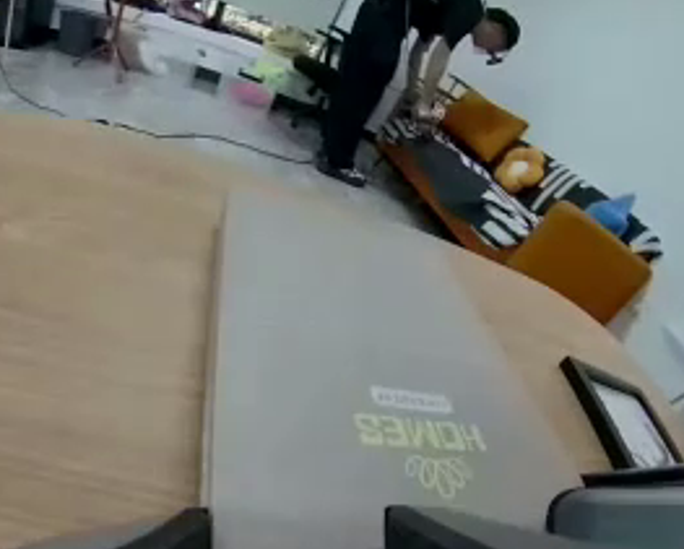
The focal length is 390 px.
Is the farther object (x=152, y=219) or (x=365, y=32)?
(x=365, y=32)

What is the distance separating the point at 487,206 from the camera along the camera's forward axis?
1.507 m

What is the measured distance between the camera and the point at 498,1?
290.7cm

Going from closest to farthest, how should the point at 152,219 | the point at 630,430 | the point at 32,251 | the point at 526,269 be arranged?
the point at 32,251 → the point at 152,219 → the point at 630,430 → the point at 526,269

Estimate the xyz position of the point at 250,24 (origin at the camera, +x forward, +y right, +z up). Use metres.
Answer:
(3.113, -0.731, 2.178)

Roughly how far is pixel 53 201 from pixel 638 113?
7.681 ft

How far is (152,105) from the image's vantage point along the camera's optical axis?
195.3 cm

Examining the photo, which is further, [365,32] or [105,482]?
[365,32]

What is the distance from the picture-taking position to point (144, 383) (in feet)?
0.512

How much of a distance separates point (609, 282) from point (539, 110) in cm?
138.2

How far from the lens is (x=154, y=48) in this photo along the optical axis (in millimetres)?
2607

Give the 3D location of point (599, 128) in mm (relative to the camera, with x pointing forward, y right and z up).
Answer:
(1882, 1346, 780)

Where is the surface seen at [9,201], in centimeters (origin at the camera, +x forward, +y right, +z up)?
(20.2, -21.0, 5.3)

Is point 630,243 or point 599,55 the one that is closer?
point 630,243

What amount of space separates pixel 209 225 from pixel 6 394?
0.187m

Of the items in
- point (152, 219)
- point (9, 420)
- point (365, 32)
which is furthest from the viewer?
point (365, 32)

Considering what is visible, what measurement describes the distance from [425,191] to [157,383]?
6.420 feet

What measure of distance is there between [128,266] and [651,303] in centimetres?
186.6

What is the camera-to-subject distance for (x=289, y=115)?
2948mm

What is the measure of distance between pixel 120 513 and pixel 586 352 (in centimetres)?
50.6

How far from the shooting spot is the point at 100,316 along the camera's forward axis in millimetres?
172

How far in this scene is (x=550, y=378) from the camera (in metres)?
0.343

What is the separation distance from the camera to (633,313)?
1.482 meters
